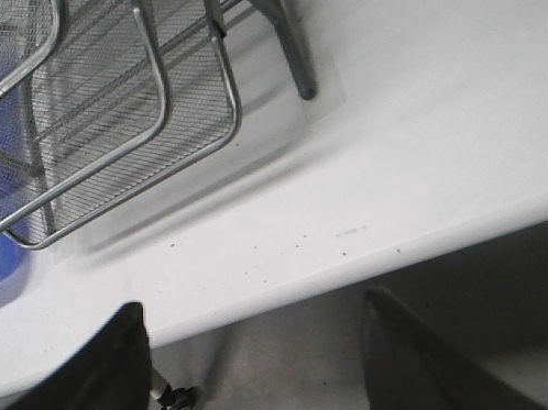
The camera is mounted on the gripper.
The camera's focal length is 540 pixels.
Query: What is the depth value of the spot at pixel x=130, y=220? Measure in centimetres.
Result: 43.5cm.
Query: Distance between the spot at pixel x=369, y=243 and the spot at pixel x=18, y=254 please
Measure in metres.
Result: 0.360m.
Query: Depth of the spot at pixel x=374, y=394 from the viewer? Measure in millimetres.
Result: 106mm.
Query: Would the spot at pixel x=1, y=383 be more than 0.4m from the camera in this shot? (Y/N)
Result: Y.
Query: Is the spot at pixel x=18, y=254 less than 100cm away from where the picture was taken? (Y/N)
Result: Y.
